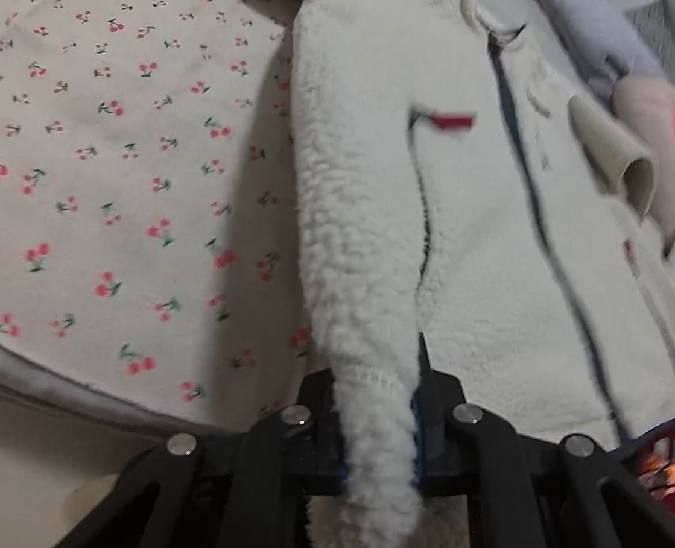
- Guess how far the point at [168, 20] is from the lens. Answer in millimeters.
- About 207 mm.
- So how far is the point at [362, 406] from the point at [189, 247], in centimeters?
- 12.9 cm
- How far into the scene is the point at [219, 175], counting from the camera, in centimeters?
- Maybe 19.2 cm.
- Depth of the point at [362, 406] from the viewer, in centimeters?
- Somewhere near 8.1 cm.
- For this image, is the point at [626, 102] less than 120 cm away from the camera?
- Yep
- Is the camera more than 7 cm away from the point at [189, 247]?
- Yep
